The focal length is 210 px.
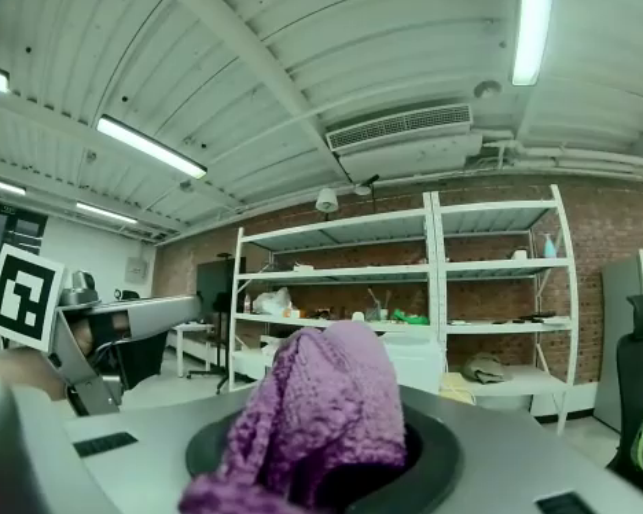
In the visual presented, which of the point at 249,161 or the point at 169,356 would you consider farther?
the point at 169,356

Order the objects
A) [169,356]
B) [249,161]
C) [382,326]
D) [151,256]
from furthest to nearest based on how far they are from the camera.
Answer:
[151,256] > [169,356] > [249,161] > [382,326]

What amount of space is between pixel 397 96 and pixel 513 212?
4.555ft

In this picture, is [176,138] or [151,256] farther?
[151,256]

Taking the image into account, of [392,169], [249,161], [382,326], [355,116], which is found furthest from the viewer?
[249,161]

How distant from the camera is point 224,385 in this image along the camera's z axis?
2.201 metres

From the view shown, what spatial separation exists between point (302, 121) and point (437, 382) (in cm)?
209.7

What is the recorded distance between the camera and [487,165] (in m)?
1.761

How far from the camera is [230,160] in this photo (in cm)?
245.8

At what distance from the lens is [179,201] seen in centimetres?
339.7

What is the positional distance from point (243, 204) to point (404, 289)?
293.1cm

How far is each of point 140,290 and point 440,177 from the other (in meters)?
6.587

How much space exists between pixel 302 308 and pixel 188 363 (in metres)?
2.292

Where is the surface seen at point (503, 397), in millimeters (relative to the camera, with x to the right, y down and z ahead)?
(1215, 911, 910)

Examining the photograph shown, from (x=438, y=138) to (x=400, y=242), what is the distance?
109.7cm

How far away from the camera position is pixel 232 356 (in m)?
1.987

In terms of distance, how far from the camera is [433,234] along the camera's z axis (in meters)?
1.381

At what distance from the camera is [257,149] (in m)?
2.298

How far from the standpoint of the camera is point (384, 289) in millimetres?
2099

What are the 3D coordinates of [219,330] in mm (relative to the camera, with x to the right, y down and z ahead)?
(-1408, 985, 2559)

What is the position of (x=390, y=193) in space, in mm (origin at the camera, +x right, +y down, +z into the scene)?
(805, -757, 2318)

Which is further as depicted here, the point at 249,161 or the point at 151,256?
the point at 151,256

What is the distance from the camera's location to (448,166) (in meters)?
1.910
